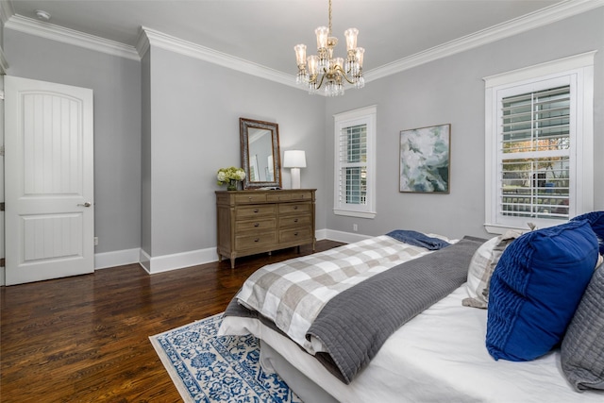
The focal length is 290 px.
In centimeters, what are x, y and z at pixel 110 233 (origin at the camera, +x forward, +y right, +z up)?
(378, -248, -42)

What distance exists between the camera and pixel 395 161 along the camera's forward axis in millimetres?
4367

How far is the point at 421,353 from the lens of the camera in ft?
3.18

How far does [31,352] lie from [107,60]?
3.35 metres

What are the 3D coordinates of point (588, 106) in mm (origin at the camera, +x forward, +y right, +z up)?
(2805, 2755, 917)

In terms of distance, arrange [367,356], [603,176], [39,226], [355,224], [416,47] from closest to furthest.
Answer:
[367,356]
[603,176]
[39,226]
[416,47]
[355,224]

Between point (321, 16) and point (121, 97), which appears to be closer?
point (321, 16)

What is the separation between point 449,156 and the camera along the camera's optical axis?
3.79 m

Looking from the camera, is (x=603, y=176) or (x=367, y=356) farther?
(x=603, y=176)

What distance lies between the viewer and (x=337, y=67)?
2.37 m

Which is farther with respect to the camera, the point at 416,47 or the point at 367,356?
the point at 416,47

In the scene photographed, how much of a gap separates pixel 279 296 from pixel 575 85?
3.54 meters

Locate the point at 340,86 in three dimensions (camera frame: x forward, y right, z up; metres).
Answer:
(2.46, 0.32, 0.97)

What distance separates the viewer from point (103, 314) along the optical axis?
2422 mm

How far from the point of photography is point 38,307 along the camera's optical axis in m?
2.57

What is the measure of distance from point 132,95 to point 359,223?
382 centimetres

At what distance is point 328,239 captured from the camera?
5.46 metres

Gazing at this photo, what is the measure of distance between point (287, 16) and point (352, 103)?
2.13m

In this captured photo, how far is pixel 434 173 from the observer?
12.9 ft

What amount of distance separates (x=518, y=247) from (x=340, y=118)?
451 centimetres

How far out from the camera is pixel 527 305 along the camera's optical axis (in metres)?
0.90

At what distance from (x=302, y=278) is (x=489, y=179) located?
9.89 ft

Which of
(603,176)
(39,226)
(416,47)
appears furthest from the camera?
(416,47)
